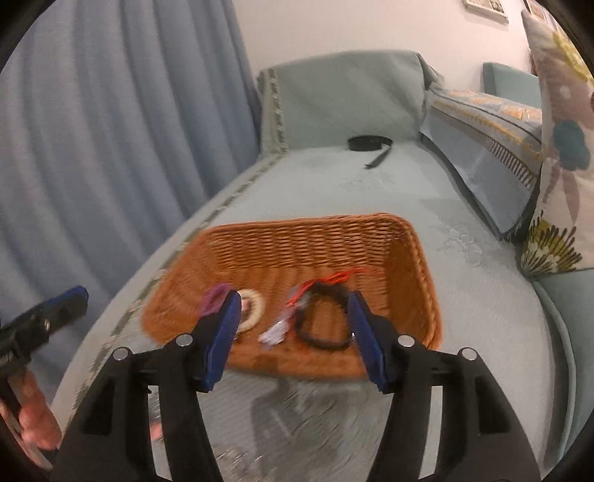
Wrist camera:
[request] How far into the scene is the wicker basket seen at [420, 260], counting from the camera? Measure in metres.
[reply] 0.19 metres
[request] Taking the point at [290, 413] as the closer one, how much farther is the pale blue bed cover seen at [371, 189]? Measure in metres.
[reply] 0.32 metres
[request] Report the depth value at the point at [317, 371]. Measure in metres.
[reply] 0.14 metres
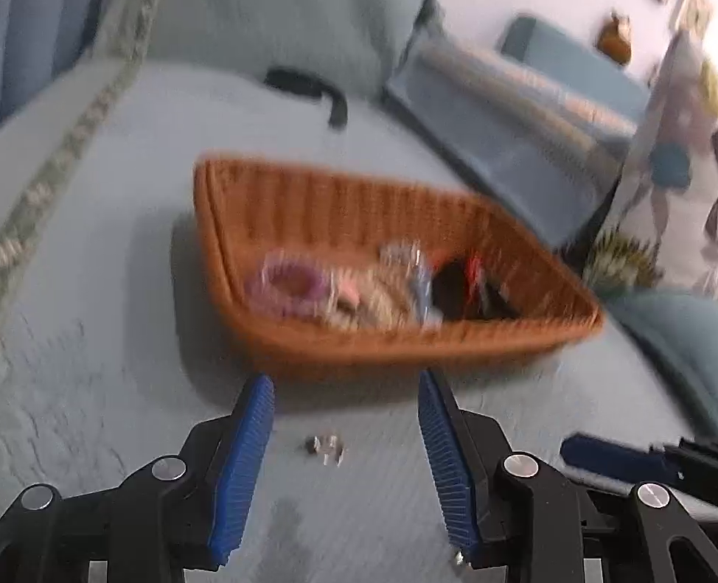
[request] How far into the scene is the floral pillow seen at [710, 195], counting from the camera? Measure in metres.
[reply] 0.45 metres
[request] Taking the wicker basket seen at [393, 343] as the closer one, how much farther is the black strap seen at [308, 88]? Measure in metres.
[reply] 0.72 metres
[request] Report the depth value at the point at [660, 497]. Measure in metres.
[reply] 0.07 metres
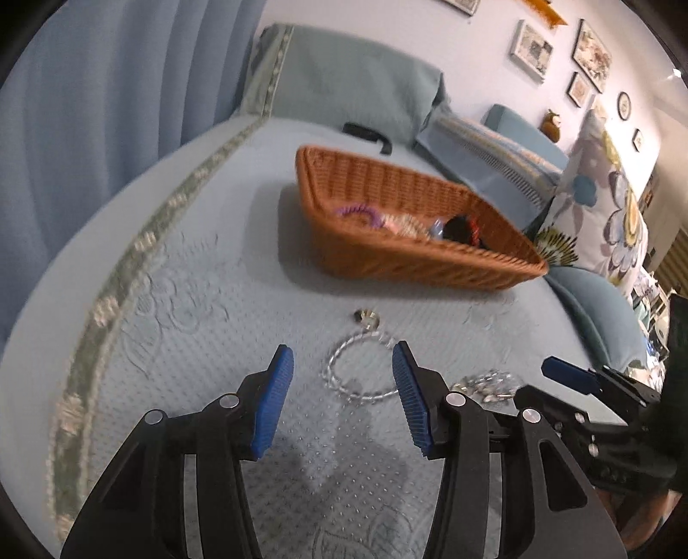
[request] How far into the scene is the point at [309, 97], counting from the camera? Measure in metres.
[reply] 0.84 metres
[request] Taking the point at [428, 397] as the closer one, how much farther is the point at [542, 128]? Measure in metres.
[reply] 1.01 metres
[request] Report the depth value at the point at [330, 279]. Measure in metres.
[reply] 0.22 metres
